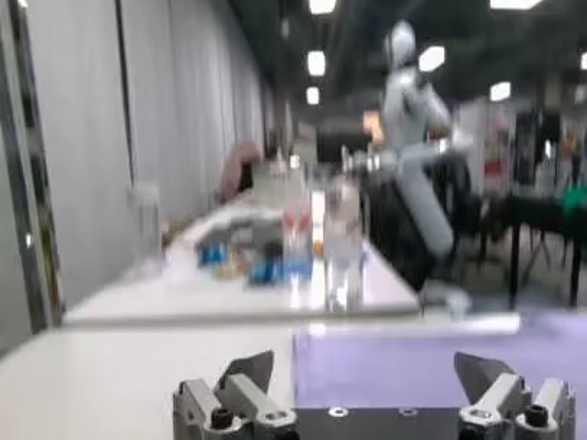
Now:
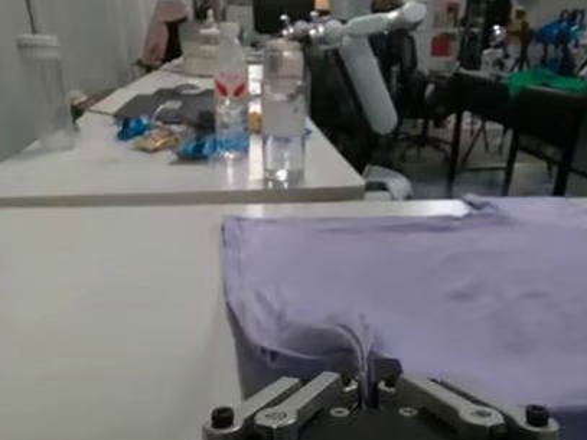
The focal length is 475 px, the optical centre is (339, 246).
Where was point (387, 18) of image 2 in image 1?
[437, 150]
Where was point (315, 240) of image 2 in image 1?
[373, 355]
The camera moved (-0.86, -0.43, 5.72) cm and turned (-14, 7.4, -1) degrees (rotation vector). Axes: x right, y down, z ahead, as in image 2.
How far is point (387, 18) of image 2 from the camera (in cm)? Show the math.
In image 1: (437, 150)
Lens distortion: small
With the camera's turn undone = (437, 150) rotated by (14, -7.4, 1) degrees = (382, 25)
Shift in y = 25 − 18 = 7 px, too small to triangulate
Depth ≈ 186.6 cm
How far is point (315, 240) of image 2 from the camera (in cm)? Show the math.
In image 1: (373, 355)
Lens distortion: small
With the camera's turn undone = (373, 355) rotated by (14, -7.4, 1) degrees = (310, 237)
Shift in x = 310 − 315 = -5 px, too small to triangulate
Depth ≈ 51.1 cm
